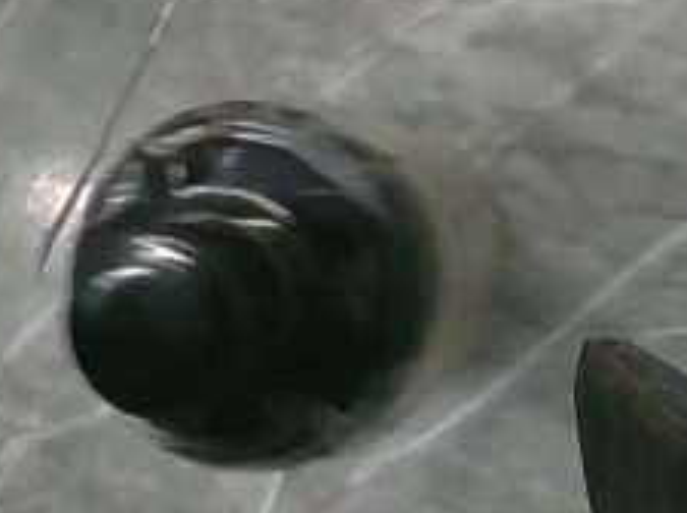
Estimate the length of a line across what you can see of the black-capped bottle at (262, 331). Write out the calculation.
Real size ≈ 5.5 cm
Edges: (223, 464), (325, 119)
Size in the image = sqrt((325 - 223)^2 + (464 - 119)^2) = 360 px
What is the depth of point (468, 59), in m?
0.28
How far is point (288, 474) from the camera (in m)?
0.29
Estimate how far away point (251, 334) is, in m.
0.16
